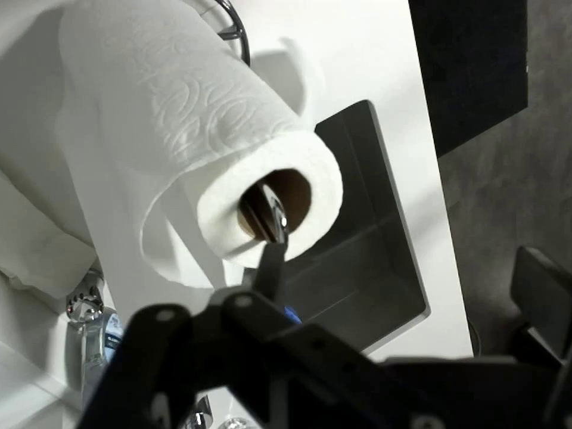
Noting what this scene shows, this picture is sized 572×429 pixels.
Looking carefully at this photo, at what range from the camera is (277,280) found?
0.131 meters

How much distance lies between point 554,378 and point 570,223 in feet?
9.446

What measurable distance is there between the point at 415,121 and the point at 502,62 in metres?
1.320

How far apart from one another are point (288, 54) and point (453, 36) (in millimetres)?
1267

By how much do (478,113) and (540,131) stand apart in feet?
1.439

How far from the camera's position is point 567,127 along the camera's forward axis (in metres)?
2.028

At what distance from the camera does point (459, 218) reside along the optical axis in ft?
6.880

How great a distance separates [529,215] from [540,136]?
1.614 ft

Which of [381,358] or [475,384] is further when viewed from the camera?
[381,358]

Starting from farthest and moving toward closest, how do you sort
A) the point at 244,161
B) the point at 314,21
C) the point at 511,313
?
1. the point at 511,313
2. the point at 314,21
3. the point at 244,161

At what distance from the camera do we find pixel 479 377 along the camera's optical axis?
88mm

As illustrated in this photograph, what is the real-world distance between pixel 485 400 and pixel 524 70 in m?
2.009

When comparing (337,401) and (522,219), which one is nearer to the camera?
(337,401)

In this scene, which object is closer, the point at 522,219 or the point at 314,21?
the point at 314,21

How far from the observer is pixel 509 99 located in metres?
1.795

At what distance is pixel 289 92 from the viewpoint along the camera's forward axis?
55.1cm

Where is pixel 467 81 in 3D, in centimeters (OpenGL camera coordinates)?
(71.2, 52.3, -167.2)

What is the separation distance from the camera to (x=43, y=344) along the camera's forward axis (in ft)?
1.764

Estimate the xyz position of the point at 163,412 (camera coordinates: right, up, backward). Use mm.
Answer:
(-23, -38, -86)

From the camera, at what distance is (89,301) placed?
22.35 inches

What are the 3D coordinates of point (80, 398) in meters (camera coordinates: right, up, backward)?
(-0.256, -0.231, -0.566)

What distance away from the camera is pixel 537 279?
0.138m

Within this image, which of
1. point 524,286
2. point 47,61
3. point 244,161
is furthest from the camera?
point 47,61
